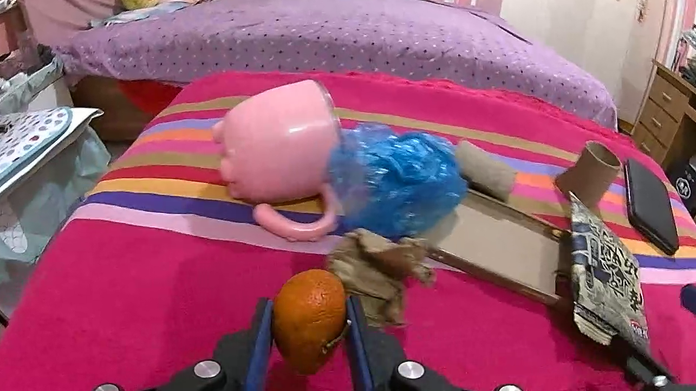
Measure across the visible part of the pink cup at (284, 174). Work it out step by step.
Actual size ~ 9.5 cm
Opposite edges: (267, 90), (299, 240)
Size in the image = sqrt((299 - 267)**2 + (240 - 90)**2) = 153 px
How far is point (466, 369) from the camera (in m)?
0.144
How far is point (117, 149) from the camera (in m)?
1.164
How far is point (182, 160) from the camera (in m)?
0.260
